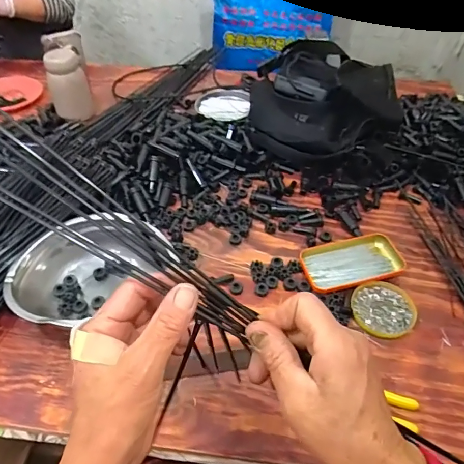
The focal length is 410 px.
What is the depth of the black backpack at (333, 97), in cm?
81.0
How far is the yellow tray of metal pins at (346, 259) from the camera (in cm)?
59.7
